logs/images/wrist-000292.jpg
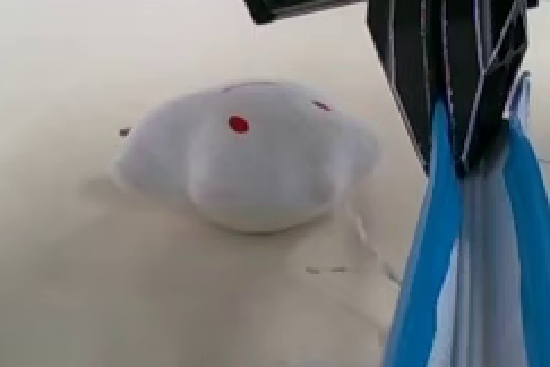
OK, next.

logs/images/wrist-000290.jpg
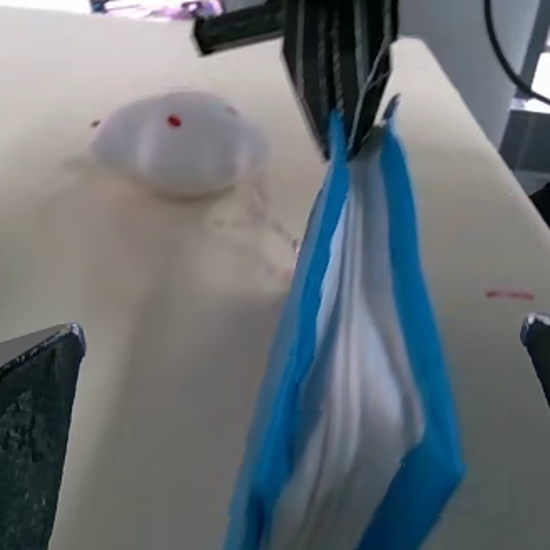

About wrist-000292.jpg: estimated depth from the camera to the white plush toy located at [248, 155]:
296 millimetres
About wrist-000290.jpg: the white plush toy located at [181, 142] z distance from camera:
323 millimetres
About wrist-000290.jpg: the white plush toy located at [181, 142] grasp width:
73 millimetres
